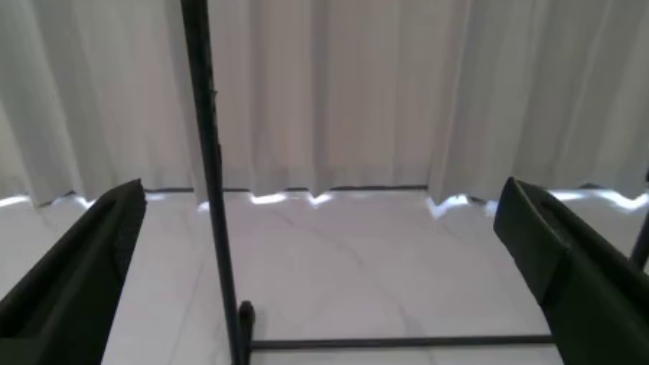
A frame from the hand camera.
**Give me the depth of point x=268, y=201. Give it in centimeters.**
148.1 centimeters

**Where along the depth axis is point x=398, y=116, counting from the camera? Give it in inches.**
53.6 inches

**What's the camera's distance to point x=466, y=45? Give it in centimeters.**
123.3 centimeters

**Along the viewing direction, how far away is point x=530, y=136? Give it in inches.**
55.5 inches

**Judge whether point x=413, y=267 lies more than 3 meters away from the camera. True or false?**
false

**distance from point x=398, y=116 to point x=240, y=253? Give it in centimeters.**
58.8 centimeters

